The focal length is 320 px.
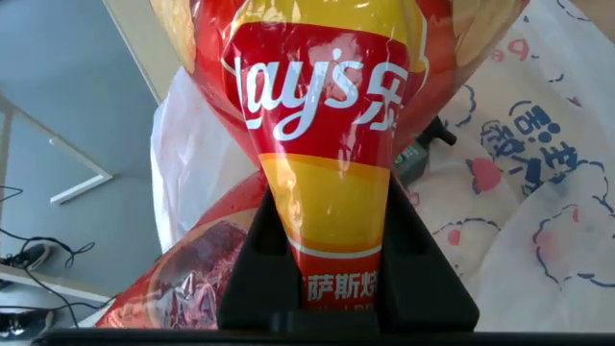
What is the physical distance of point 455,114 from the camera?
0.844ft

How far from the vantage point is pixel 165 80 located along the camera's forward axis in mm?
325

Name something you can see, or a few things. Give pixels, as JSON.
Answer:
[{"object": "chip bag", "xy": [318, 143]}]

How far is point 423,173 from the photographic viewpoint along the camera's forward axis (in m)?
0.231
